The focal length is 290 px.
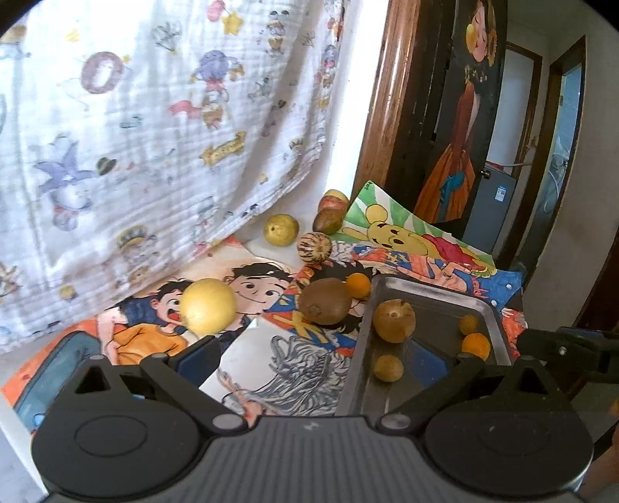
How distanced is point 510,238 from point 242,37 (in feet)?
8.415

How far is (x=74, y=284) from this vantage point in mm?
179

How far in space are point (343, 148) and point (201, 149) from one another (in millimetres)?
477

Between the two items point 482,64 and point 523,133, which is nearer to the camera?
point 482,64

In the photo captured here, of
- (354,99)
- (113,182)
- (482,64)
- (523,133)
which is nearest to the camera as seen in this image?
(113,182)

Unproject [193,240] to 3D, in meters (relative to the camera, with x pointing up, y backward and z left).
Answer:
(0.033, -0.317, 0.140)

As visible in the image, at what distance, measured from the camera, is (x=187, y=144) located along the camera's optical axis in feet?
0.806

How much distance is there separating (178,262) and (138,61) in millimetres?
225

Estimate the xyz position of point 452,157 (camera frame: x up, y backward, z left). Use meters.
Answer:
(0.448, -1.003, -0.570)

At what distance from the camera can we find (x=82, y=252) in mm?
180

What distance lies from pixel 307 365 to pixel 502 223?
2.077 metres

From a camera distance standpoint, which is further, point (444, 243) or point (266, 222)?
point (444, 243)

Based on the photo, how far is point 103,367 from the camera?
0.238ft

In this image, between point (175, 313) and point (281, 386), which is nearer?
point (281, 386)

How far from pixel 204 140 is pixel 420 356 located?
277 mm

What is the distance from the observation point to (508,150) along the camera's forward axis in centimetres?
186.0

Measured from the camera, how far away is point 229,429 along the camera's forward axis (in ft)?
0.185

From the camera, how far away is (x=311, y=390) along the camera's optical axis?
239 mm

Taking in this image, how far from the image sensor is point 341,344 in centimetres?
30.2

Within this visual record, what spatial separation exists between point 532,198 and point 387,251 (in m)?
2.226

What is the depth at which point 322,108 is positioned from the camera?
477 millimetres

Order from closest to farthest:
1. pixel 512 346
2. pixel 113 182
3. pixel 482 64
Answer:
pixel 113 182 → pixel 512 346 → pixel 482 64

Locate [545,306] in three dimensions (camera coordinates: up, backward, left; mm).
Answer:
(-197, -1119, -1210)
